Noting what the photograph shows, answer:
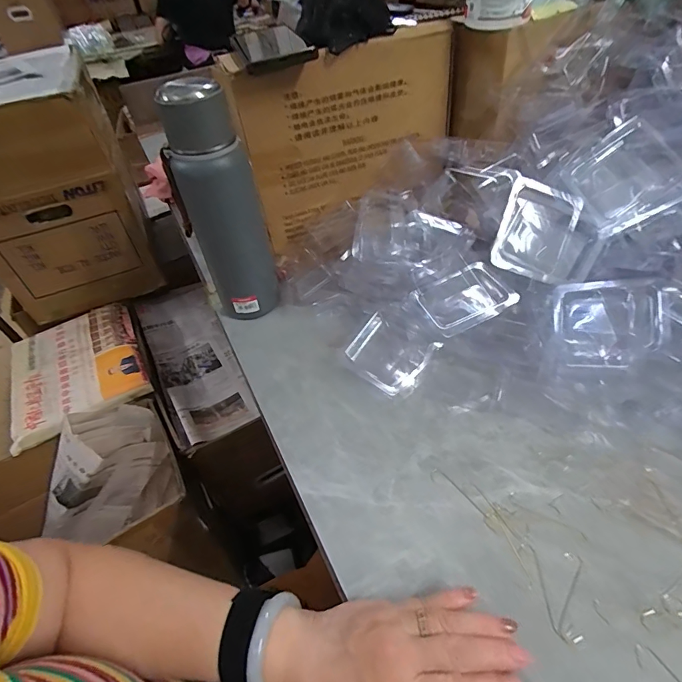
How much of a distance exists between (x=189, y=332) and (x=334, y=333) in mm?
719

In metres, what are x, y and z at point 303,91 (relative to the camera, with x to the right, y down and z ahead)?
(-0.044, -0.299, 0.504)

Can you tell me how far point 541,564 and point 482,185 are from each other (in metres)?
0.392

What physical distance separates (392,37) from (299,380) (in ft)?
1.402

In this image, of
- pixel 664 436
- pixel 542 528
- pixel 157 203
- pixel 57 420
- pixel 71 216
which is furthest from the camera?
pixel 157 203

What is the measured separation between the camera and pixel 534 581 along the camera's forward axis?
32.5 centimetres

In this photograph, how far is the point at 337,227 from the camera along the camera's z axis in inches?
24.90

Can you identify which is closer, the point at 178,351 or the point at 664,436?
the point at 664,436

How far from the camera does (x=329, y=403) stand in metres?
0.477

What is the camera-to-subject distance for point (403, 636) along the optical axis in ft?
0.899

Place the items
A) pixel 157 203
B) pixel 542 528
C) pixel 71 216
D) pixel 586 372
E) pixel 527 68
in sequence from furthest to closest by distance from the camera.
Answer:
1. pixel 157 203
2. pixel 71 216
3. pixel 527 68
4. pixel 586 372
5. pixel 542 528

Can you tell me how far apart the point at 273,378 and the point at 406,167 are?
0.348 m

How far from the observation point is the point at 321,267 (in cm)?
53.7

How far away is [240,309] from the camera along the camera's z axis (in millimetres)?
566

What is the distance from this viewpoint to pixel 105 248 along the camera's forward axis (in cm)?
105.3

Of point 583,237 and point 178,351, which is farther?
point 178,351

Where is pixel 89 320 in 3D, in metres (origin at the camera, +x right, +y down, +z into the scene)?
(-0.649, -0.052, 1.082)

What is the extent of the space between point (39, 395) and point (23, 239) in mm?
362

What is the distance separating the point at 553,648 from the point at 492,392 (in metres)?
0.227

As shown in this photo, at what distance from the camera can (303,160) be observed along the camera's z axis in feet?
1.832

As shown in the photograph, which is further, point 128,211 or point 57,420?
point 128,211

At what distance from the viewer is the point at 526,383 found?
1.489 ft

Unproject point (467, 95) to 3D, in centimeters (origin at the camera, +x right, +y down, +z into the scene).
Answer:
(16.6, -32.2, 55.1)
